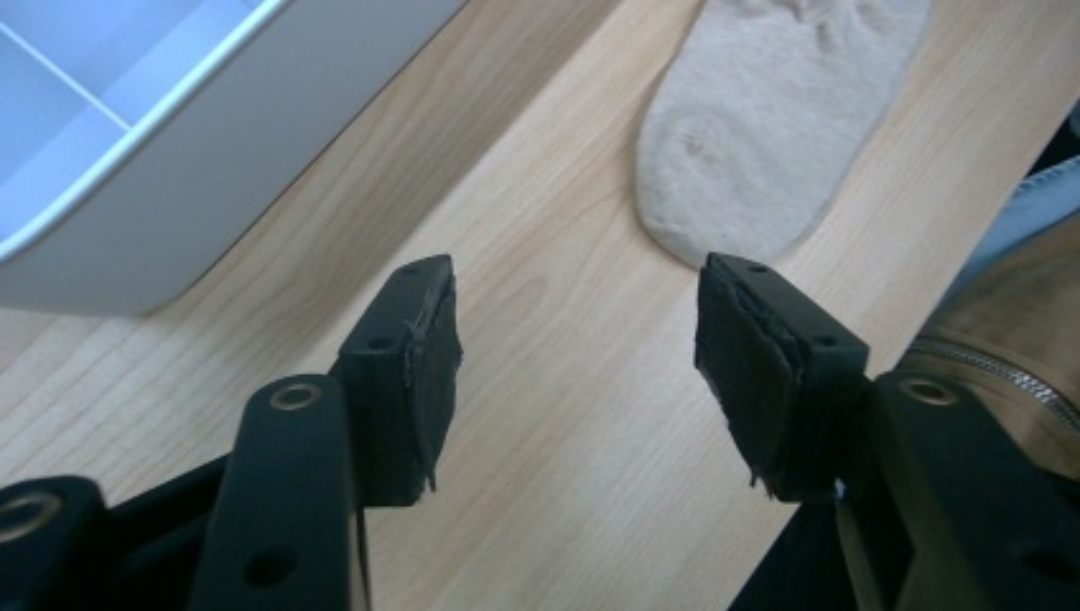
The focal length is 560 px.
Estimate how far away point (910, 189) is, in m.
0.228
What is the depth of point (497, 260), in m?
0.204
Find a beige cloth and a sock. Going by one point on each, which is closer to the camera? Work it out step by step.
Beige cloth: at (1009, 316), depth ≈ 25.6 cm
Sock: at (778, 87), depth ≈ 21.9 cm
Depths: 21.9 < 25.6
Answer: sock
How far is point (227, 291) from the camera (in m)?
0.192
